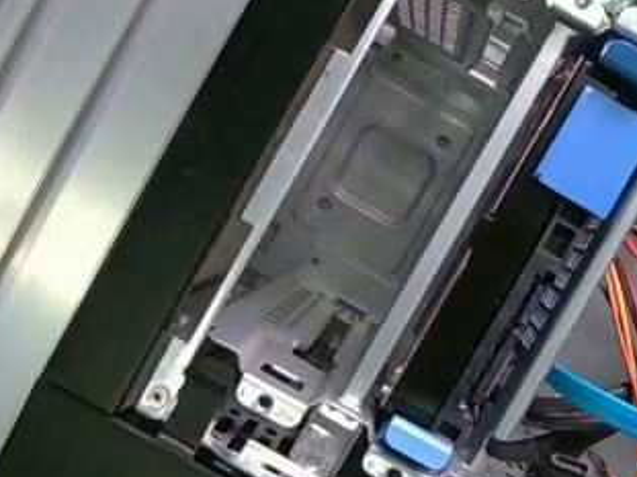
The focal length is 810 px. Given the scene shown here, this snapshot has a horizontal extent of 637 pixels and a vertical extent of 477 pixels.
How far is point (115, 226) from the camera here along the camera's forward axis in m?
0.37

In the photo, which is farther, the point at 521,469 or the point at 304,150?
the point at 521,469

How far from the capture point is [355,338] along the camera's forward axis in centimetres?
29.2

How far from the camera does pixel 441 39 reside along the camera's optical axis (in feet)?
1.01

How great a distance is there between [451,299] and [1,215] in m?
0.25

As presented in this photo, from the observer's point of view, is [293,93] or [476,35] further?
[476,35]

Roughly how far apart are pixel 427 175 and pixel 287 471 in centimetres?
18.3

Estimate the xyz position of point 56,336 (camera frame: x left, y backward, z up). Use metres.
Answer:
(0.114, -0.380, -0.043)

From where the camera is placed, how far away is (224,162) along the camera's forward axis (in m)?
0.18

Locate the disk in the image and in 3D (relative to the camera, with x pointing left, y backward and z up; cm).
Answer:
(494, 304), at (-4.4, -19.7, -1.6)

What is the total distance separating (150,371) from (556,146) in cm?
10.8

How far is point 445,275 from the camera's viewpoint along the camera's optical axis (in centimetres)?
20.1

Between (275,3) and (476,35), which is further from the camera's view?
(476,35)

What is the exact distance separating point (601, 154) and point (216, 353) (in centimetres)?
10.3

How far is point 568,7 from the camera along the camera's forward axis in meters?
0.18

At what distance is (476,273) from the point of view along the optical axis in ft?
0.65

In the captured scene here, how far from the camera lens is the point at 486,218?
0.645 feet

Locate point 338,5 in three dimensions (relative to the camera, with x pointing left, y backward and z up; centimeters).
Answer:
(-0.5, -17.9, 5.1)
